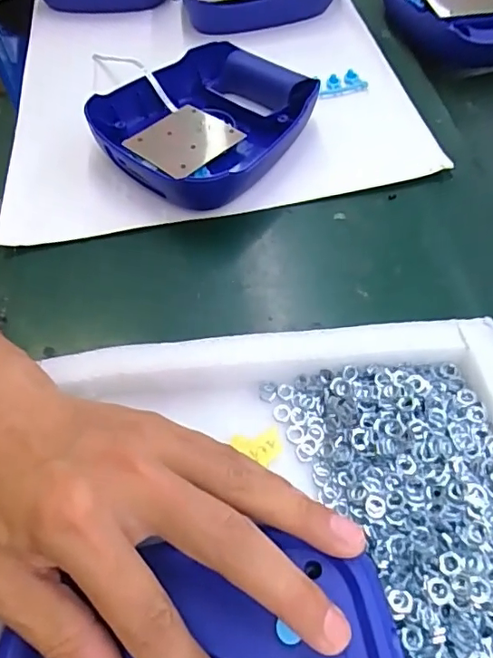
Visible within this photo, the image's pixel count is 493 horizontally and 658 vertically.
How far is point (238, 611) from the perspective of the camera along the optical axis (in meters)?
0.226

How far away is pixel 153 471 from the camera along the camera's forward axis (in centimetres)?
22.3

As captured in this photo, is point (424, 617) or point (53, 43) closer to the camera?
point (424, 617)

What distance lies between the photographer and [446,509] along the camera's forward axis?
0.861 feet

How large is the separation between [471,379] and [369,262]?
0.409ft

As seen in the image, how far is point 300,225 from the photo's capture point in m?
0.419

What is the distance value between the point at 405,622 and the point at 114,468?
147mm

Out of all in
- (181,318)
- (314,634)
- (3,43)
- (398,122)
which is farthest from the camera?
(3,43)

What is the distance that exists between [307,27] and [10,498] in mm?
578

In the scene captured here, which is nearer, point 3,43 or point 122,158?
point 122,158

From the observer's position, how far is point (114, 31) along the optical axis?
2.025ft

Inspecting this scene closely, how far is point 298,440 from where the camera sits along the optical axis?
30.1 centimetres

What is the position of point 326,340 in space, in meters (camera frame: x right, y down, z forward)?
(0.046, 0.006, 0.309)

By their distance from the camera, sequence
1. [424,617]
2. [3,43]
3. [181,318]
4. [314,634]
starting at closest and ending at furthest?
[314,634]
[424,617]
[181,318]
[3,43]

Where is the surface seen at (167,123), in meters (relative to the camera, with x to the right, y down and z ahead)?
(-0.071, -0.183, 0.457)

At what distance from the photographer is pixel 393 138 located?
19.56 inches

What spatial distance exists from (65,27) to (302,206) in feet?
1.406

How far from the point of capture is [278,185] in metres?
0.460

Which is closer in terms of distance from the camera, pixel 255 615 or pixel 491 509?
pixel 255 615

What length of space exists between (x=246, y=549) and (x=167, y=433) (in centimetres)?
6.7

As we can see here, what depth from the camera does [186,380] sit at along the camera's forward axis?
12.39 inches

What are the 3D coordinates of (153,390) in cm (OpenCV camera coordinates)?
(-5.6, 3.6, 31.8)

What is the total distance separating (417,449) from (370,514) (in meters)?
0.040
